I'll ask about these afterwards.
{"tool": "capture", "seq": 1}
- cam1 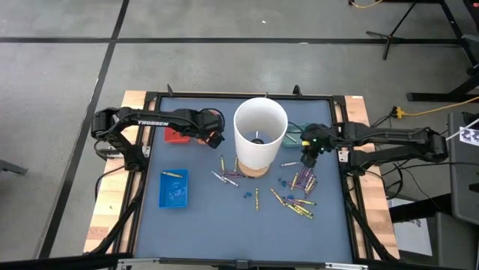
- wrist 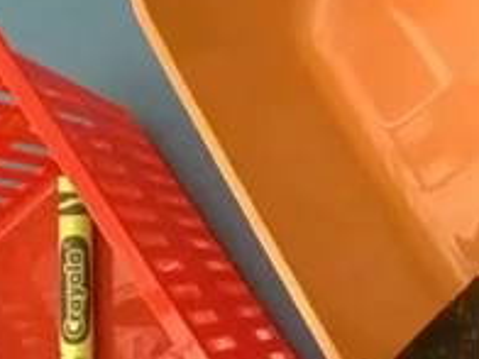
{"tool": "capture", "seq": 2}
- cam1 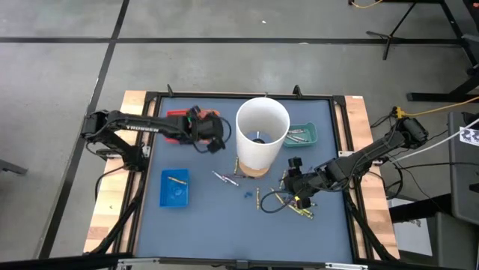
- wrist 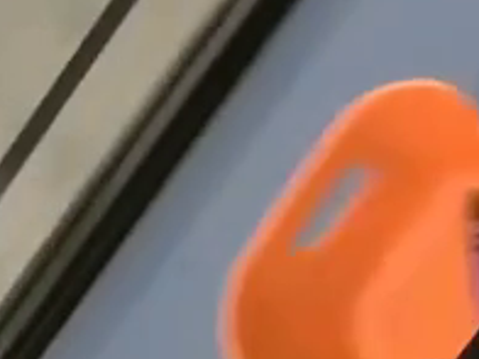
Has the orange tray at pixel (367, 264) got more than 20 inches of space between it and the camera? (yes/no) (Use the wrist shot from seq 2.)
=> No.
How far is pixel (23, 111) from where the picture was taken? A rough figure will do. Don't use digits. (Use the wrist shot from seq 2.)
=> Seventy-five inches.
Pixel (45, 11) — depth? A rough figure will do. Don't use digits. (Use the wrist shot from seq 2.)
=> Seventy-seven inches.
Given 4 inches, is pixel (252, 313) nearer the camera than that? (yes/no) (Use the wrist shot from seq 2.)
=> No.
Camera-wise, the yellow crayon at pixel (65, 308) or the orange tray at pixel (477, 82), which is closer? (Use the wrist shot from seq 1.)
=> The orange tray.
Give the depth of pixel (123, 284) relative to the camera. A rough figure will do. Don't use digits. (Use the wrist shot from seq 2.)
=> Fourteen inches.
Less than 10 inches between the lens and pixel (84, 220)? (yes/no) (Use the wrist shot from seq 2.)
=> No.
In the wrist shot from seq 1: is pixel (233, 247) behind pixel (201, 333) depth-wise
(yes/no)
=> Yes.
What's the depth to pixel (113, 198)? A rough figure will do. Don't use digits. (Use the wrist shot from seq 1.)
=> Seven inches.
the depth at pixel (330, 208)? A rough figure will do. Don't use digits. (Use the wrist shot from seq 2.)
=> Eleven inches.
